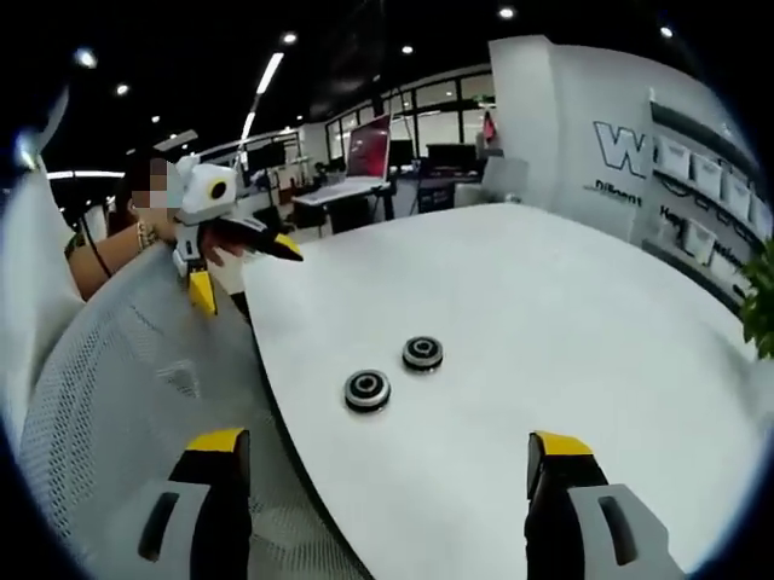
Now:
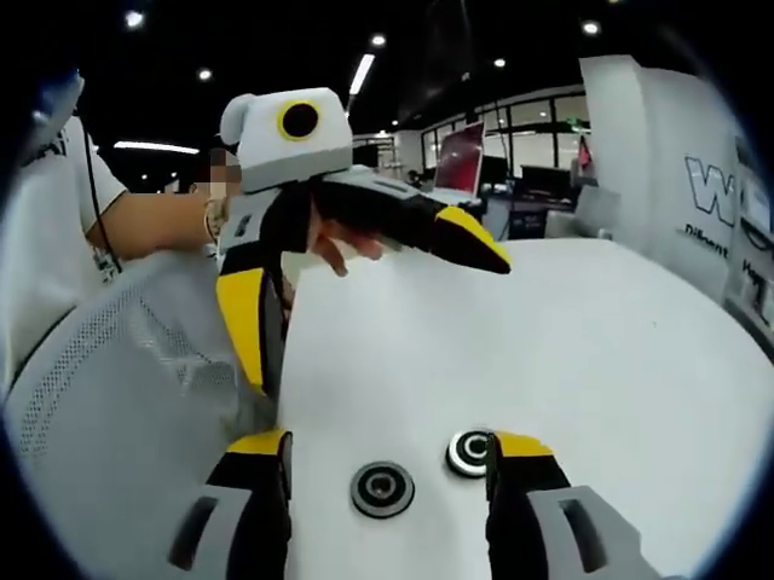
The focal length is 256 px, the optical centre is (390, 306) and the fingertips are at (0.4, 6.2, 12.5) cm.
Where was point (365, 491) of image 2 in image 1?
[356, 388]
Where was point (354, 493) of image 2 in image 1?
[347, 392]
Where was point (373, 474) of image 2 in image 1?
[358, 377]
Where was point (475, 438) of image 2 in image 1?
[421, 342]
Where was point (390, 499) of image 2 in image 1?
[374, 391]
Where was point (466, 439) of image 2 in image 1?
[414, 343]
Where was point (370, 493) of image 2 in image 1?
[359, 389]
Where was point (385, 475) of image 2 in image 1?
[367, 377]
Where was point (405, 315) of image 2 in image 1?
[341, 281]
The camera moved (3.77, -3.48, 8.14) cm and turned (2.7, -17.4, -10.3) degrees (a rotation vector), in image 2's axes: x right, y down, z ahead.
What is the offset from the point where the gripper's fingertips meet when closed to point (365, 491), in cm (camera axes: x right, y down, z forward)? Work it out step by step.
Match in image 1: (356, 388)
Lens distortion: too large to triangulate
Estimated depth ≈ 13.4 cm
Right of the camera ≈ -1.6 cm
Down from the camera ≈ 12.0 cm
From the fingertips = (right, down, depth) − fingertips = (-1.6, 12.0, 13.4) − (0.4, 6.2, 12.5) = (-2.0, 5.8, 0.9) cm
Between the fingers? no
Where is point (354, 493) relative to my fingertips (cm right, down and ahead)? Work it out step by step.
Match in image 1: (347, 392)
Lens distortion: too large to triangulate
Estimated depth ≈ 13.3 cm
Right of the camera ≈ -2.3 cm
Down from the camera ≈ 12.2 cm
From the fingertips = (right, down, depth) − fingertips = (-2.3, 12.2, 13.3) − (0.4, 6.2, 12.5) = (-2.7, 6.0, 0.8) cm
Between the fingers? no
